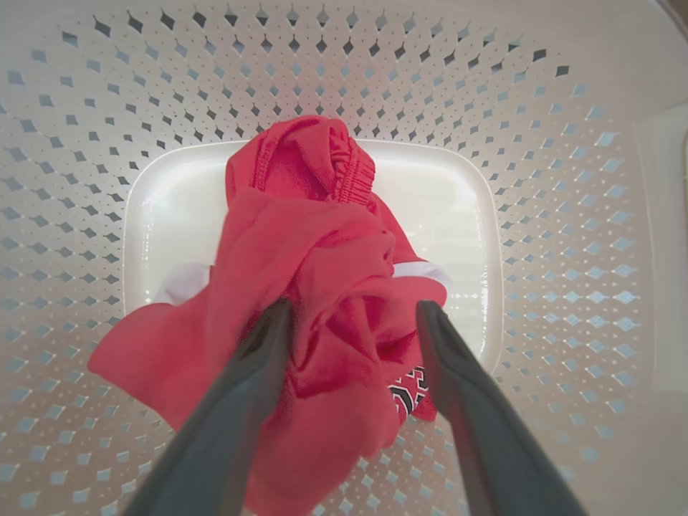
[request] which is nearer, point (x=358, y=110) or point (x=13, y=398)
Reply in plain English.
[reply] Measured from the camera, the closer of point (x=358, y=110) and point (x=13, y=398) is point (x=13, y=398).
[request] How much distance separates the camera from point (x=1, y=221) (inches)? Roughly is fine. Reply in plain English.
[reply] The range from the camera to point (x=1, y=221) is 6 inches.
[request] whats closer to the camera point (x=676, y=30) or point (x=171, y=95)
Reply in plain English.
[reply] Weighing point (x=676, y=30) against point (x=171, y=95) for camera distance, the nearer is point (x=676, y=30).
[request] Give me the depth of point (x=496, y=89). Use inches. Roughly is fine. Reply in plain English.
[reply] The z-distance from the camera to point (x=496, y=89) is 7 inches.
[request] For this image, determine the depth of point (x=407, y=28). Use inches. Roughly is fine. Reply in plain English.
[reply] The camera is separated from point (x=407, y=28) by 7 inches.
